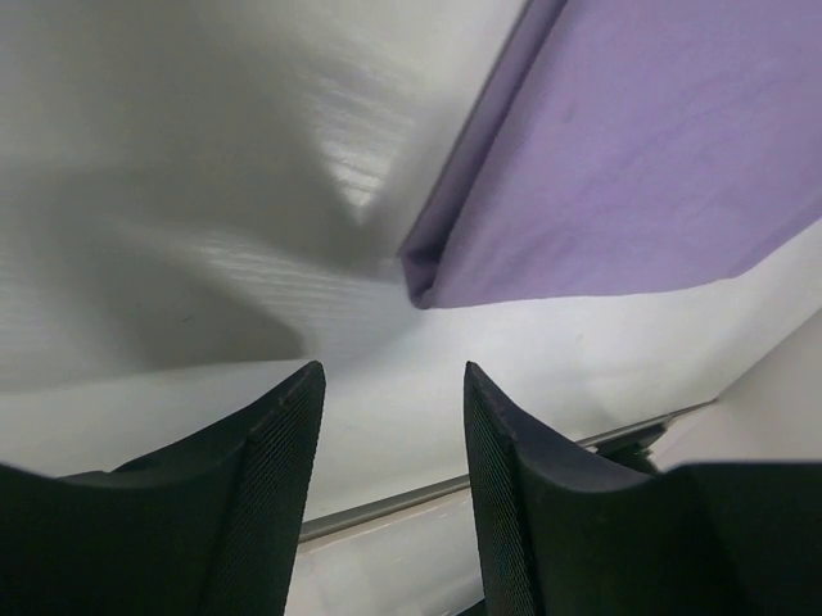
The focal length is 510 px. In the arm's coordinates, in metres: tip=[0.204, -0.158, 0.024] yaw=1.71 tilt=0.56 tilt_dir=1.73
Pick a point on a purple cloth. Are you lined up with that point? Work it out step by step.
Purple cloth: at (651, 163)
Spot straight below the gripper: (364, 332)
Error right in the picture ~ 0.107 m
Error up in the picture ~ 0.028 m
Picture right, in the arm's axes = (cos(yaw), sin(yaw)) = (cos(1.71), sin(1.71)) = (-0.139, 0.990)
Picture up, in the arm's axes = (-sin(yaw), cos(yaw)) = (-0.990, -0.139)
Move = error right * picture right + error up * picture up = 0.107 * (-0.139, 0.990) + 0.028 * (-0.990, -0.139) = (-0.043, 0.102) m
New position = tip + move = (0.204, -0.158) + (-0.043, 0.102) = (0.161, -0.056) m
Distance to move = sqrt((-0.043)**2 + 0.102**2) = 0.111 m
Lined up (within 0.02 m)? 0.111 >= 0.02, so no
